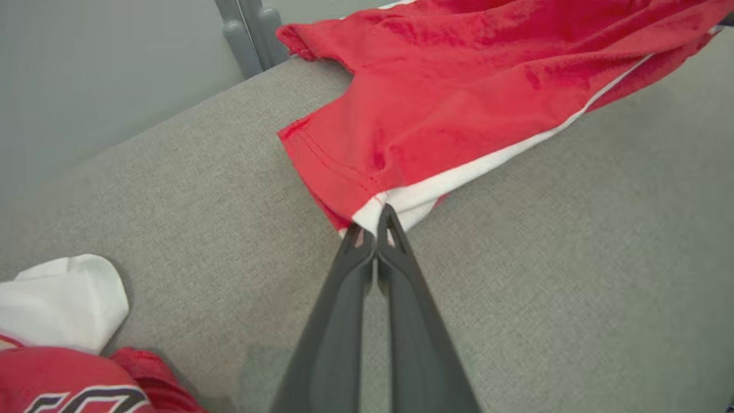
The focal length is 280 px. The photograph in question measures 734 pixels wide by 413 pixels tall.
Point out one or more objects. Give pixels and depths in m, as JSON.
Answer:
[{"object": "white cloth", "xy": [63, 302], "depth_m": 0.170}]

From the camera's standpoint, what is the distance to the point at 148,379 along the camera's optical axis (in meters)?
0.150

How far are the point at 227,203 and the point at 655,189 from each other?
0.385 m

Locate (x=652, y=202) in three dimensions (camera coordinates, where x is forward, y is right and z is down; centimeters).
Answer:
(24.6, 26.6, 0.4)

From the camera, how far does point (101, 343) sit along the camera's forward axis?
167 millimetres

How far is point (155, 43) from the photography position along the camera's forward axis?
0.418 m

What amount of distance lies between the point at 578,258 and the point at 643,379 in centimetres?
9.9

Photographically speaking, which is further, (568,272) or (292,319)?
(568,272)

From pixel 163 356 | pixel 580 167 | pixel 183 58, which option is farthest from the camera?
pixel 183 58

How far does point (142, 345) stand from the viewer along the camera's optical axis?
0.178m

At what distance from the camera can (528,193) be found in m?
0.237

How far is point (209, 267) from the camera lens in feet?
0.654

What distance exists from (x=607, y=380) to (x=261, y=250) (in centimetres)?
27.1

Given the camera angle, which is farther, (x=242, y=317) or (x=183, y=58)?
(x=183, y=58)

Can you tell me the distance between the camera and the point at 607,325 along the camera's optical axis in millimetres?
205

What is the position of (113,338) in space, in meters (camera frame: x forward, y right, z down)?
(0.178, -0.168, 0.094)

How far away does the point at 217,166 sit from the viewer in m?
0.233

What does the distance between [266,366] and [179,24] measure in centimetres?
49.8
